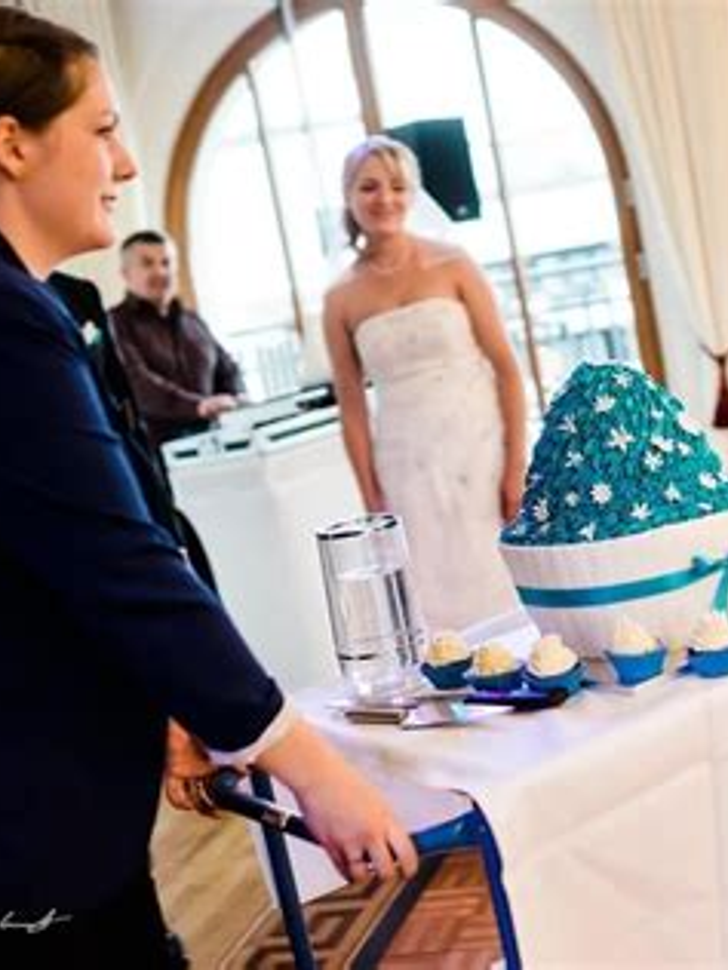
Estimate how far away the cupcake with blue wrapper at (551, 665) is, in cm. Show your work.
Edge pixels: (553, 634), (553, 691)
True size ≈ 5.7 cm
Apparent size = 691 - 634 = 57 px
Focal length ≈ 1510 px
Depth = focal length × true size / apparent size = 1510 × 5.7 / 57 = 151.0 cm
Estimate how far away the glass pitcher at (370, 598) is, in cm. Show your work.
Edge pixels: (358, 517), (388, 705)
True size ≈ 21.0 cm
Apparent size = √((388 - 358)² + (705 - 517)²) = 190 px
Depth = focal length × true size / apparent size = 1510 × 21.0 / 190 = 166.9 cm
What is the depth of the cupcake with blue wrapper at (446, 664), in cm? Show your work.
Edge pixels: (446, 631), (446, 690)
True size ≈ 6.3 cm
Apparent size = 690 - 631 = 59 px
Depth = focal length × true size / apparent size = 1510 × 6.3 / 59 = 161.2 cm
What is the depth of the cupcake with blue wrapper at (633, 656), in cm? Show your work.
Edge pixels: (629, 618), (629, 686)
True size ≈ 6.7 cm
Apparent size = 686 - 618 = 68 px
Depth = focal length × true size / apparent size = 1510 × 6.7 / 68 = 148.8 cm
